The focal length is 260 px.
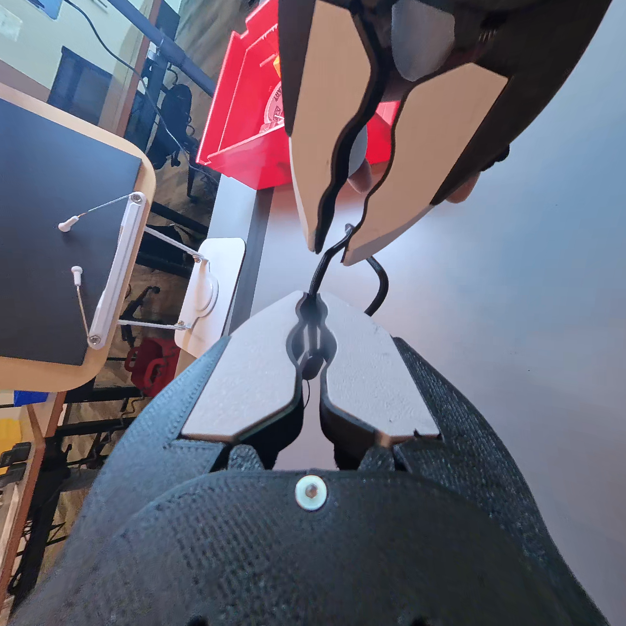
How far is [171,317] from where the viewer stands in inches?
86.99

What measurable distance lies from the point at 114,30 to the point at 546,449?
233.90 inches

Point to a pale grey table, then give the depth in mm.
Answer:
(508,338), 204 mm

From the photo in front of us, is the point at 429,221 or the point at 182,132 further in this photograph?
the point at 182,132

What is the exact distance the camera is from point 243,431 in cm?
6.4

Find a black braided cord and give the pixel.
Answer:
(316, 277)

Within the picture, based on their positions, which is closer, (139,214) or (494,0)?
(494,0)

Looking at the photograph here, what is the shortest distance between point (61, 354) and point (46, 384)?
0.133 ft

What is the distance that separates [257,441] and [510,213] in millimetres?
262

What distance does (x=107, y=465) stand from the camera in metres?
0.06

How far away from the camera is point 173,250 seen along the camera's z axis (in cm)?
198.8

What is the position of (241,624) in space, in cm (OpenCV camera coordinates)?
(-1.0, 4.3, 3.6)

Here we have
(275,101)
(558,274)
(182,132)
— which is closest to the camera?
(558,274)

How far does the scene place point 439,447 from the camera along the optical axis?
6.2 centimetres

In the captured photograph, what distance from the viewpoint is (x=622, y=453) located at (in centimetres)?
15.8

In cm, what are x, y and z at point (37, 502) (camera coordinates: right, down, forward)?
(-124.7, 85.6, 118.8)

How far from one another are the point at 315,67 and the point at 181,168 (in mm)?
3310

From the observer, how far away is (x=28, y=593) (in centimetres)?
120.5

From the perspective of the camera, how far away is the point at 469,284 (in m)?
0.23

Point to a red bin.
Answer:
[250,135]
